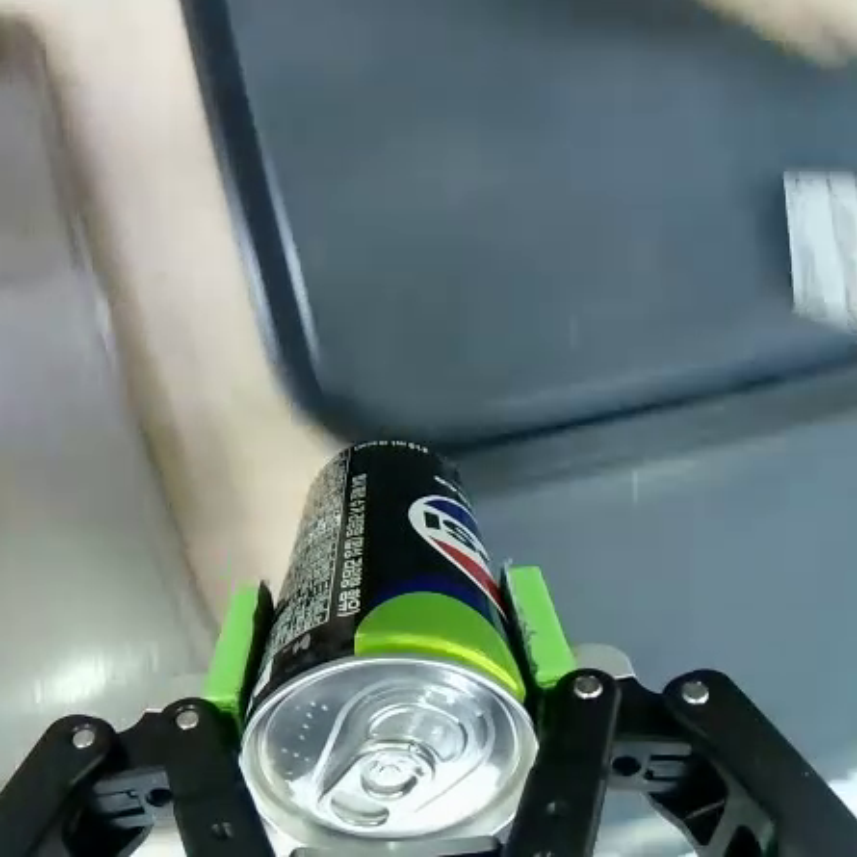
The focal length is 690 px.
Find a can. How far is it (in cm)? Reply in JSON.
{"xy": [389, 732], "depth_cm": 10.2}
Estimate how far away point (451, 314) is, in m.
0.246
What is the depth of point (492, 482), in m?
0.269
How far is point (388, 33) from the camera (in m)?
0.213
